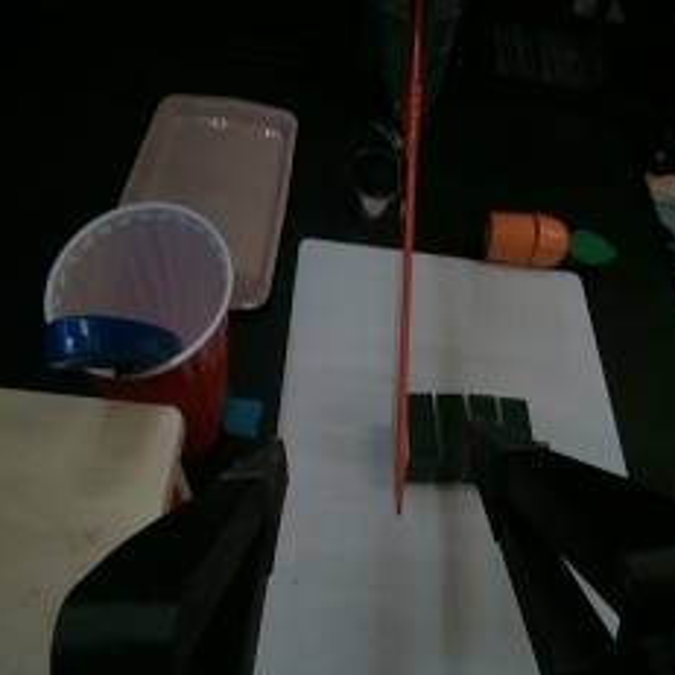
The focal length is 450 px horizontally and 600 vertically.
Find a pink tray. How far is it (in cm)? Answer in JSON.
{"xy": [229, 162], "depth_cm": 50.1}
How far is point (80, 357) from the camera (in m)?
0.196
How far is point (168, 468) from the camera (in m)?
0.220
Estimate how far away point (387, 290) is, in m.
0.436
